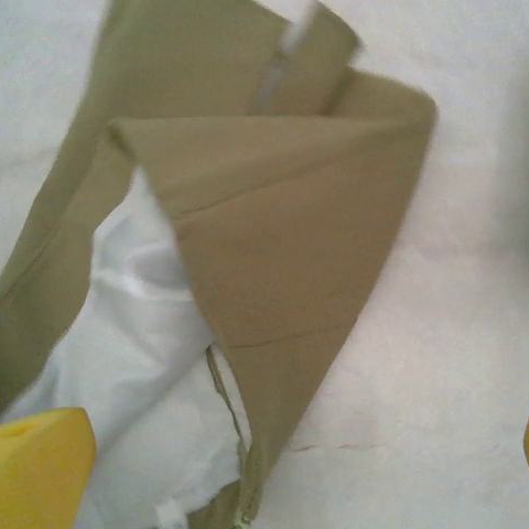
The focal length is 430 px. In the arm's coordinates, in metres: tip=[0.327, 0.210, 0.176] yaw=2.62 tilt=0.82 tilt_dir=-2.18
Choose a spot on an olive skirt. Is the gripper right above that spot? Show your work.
Olive skirt: pixel (285, 243)
Spot straight below the gripper: (282, 428)
Offset right in the image ≈ 0.000 m
Offset up in the image ≈ 0.091 m
Image right, in the arm's axes = (cos(yaw), sin(yaw)) = (cos(2.62), sin(2.62)) = (-0.867, 0.498)
Image up, in the arm's axes = (-sin(yaw), cos(yaw)) = (-0.498, -0.867)
Move = offset right * image right + offset up * image up = 0.000 * (-0.867, 0.498) + 0.091 * (-0.498, -0.867) = (-0.045, -0.079) m
Target = tip + move = (0.327, 0.210) + (-0.045, -0.079) = (0.282, 0.131) m
Length of the move = sqrt((-0.045)^2 + (-0.079)^2) = 0.091 m
Lined up (within 0.02 m)? 0.091 >= 0.02, so no
